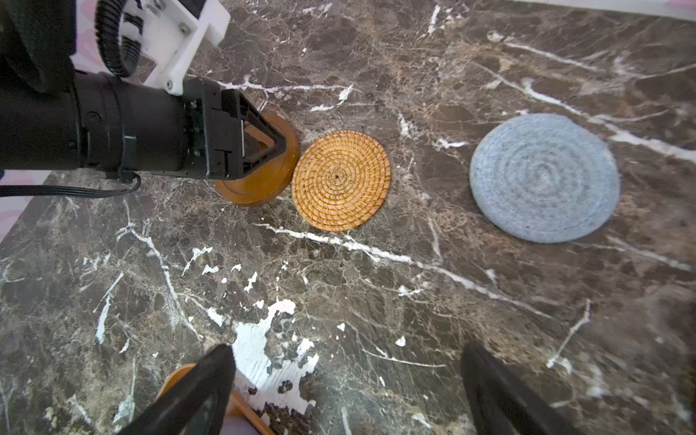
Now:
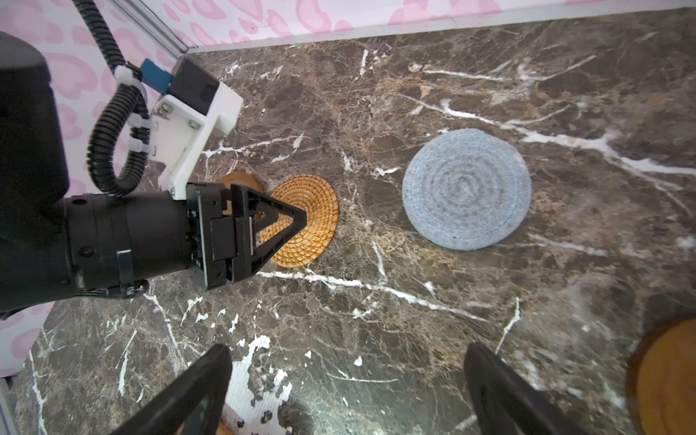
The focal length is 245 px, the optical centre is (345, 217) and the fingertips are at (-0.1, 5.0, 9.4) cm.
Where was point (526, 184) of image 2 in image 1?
[615, 184]
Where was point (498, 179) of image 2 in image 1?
[583, 174]
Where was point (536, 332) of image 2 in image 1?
[605, 337]
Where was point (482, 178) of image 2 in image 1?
[565, 170]
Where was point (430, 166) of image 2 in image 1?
[506, 146]
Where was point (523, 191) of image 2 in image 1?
[610, 191]
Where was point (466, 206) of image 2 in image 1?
[545, 196]
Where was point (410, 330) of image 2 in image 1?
[464, 316]
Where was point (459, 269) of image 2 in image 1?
[526, 261]
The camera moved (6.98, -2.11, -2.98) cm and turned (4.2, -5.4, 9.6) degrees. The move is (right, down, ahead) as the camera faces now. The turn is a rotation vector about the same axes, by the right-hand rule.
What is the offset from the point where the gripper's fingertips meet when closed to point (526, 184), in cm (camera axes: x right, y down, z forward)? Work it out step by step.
In image 1: (615, 184)
Lens distortion: small
Corrected for the turn = (615, 184) rotated by (-4.2, 5.4, -9.6) degrees = (658, 148)
Shift in x = 658 - 526 = 132 px
Pixels from centre = 658 - 345 = 313 px
Depth = (focal length * move right - pixels from centre * move ahead) / shift = (245 * 6.98 - 313 * (-2.98)) / 132 = (1710.1 - (-932.74)) / 132 = 2642.84 / 132 = 20.0 cm
Right of the camera ~ 14.8 cm
Down from the camera ~ -2.5 cm
From the fingertips = (right, down, depth) - fingertips = (14.8, -2.5, 20.0) - (-0.1, 5.0, 9.4) = (14.9, -7.5, 10.6) cm
If I closed now, would that point be between the fingertips? no
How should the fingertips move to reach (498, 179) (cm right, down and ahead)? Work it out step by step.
In image 1: (583, 174)
Lens distortion: small
Corrected for the turn = (583, 174) rotated by (-4.2, 5.4, -9.6) degrees = (617, 145)
Shift in x = 617 - 498 = 119 px
Pixels from centre = 617 - 345 = 272 px
Depth = (focal length * move right - pixels from centre * move ahead) / shift = (245 * 6.98 - 272 * (-2.98)) / 119 = (1710.1 - (-810.56)) / 119 = 2520.66 / 119 = 21.2 cm
Right of the camera ~ 13.3 cm
Down from the camera ~ -3.0 cm
From the fingertips = (right, down, depth) - fingertips = (13.3, -3.0, 21.2) - (-0.1, 5.0, 9.4) = (13.4, -8.0, 11.8) cm
If I closed now, would that point be between the fingertips? no
